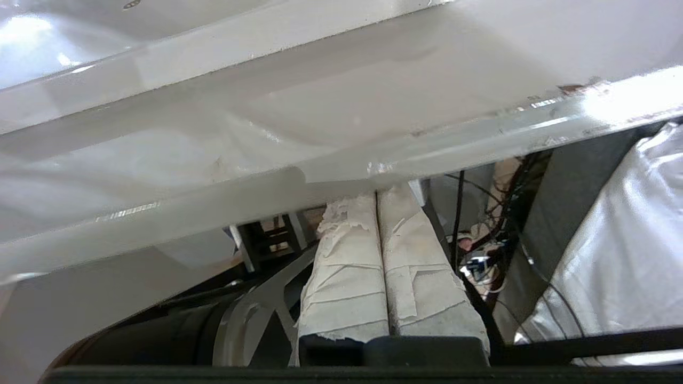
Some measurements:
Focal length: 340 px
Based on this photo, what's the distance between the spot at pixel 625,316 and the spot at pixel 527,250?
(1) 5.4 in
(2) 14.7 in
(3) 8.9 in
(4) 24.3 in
2
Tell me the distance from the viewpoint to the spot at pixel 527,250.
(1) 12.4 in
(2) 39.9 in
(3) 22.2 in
2
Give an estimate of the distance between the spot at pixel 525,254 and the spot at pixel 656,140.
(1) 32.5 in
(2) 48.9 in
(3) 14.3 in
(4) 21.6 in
4
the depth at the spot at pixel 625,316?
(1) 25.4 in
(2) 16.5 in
1
